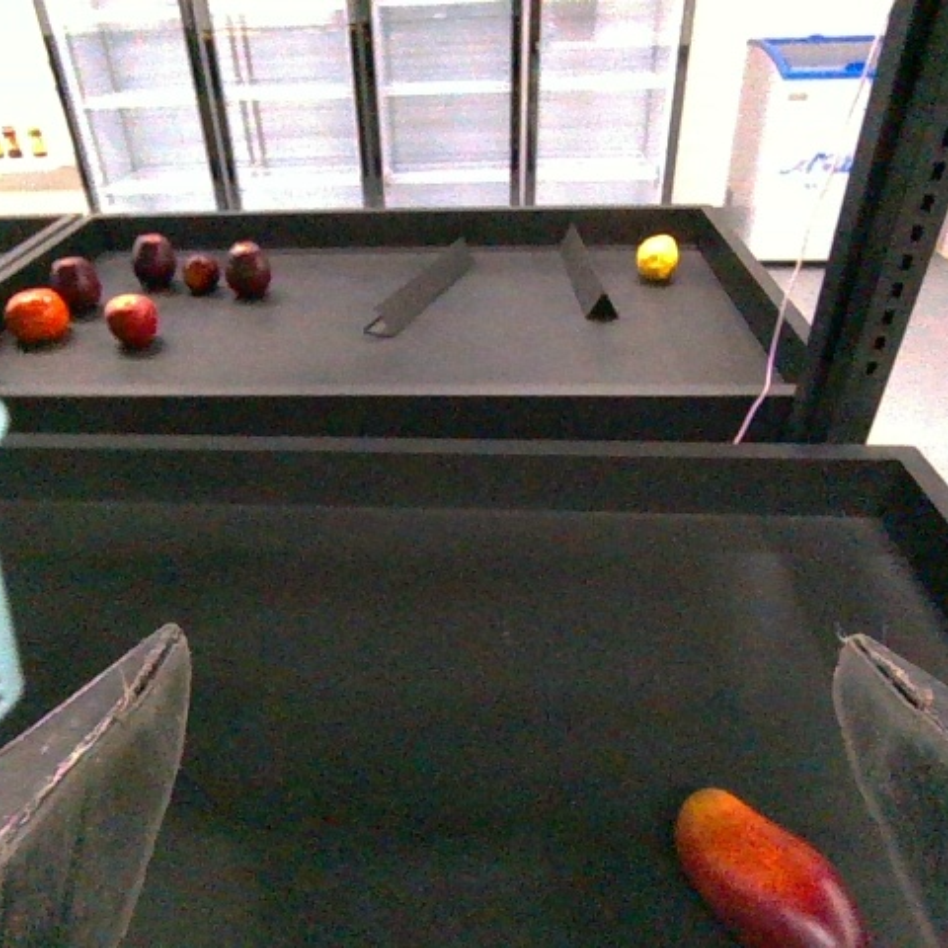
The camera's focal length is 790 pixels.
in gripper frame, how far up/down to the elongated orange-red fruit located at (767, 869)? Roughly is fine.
0.34 meters down

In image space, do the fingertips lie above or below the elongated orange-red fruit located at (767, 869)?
above

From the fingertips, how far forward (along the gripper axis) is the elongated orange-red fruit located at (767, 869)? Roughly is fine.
0.19 meters

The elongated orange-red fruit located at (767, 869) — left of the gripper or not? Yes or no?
no

